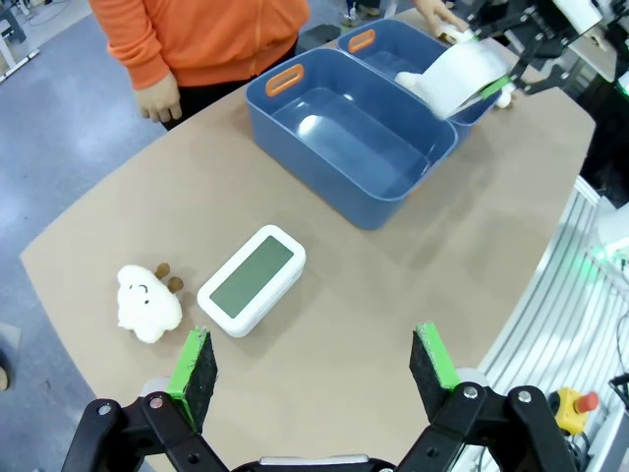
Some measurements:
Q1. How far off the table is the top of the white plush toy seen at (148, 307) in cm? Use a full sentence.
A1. Measured up from the table, the highest point of the white plush toy seen at (148, 307) is at 4.4 cm.

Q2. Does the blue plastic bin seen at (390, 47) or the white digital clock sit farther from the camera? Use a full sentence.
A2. Seen from the camera, of the blue plastic bin seen at (390, 47) and the white digital clock the further one is the blue plastic bin.

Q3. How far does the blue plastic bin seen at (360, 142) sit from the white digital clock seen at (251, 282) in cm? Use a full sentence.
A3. The estimated distance from the blue plastic bin seen at (360, 142) to the white digital clock seen at (251, 282) is 30.1 cm.

